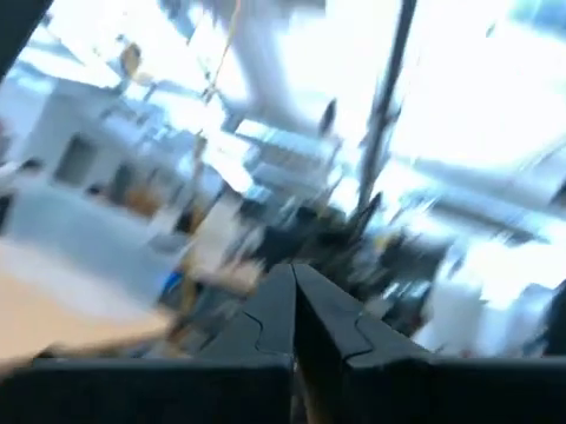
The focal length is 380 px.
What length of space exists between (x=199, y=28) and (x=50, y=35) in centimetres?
160.0

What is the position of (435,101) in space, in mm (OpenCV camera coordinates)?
(1356, -984, 3482)

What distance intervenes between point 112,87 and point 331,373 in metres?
4.548

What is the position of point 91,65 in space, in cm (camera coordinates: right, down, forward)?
(-202.0, -154.5, 390.1)

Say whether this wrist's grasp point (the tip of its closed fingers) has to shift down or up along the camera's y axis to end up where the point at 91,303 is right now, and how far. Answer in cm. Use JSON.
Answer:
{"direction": "down", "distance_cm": 18.8}

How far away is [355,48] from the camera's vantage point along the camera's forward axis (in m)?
3.315

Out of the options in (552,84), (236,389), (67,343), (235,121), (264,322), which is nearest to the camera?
(236,389)

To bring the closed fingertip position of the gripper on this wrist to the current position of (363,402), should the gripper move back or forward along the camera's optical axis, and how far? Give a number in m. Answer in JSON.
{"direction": "back", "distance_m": 0.056}

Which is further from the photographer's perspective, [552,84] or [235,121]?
[235,121]

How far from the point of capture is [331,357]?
2.68 inches

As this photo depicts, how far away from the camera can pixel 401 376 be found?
0.144ft

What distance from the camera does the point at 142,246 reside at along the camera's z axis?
90.3cm

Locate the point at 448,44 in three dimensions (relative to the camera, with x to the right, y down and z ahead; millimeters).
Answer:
(1301, -1325, 3076)

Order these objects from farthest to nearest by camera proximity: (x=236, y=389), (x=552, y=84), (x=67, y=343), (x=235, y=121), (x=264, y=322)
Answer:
(x=235, y=121) > (x=552, y=84) > (x=67, y=343) > (x=264, y=322) > (x=236, y=389)

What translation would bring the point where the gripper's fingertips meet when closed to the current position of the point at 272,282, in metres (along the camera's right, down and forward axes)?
(-0.007, -0.004, -0.021)

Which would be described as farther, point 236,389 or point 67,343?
point 67,343

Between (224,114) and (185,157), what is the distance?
631mm

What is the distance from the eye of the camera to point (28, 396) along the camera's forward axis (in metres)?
0.033

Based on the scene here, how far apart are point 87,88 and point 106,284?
3820mm

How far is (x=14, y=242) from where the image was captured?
90.4 centimetres

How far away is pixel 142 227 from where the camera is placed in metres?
0.884

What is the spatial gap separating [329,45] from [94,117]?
2557 mm

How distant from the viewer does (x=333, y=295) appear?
8.1 centimetres

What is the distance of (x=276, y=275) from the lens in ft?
0.306

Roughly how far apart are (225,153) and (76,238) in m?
3.416

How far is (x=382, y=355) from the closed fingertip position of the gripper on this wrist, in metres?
0.054
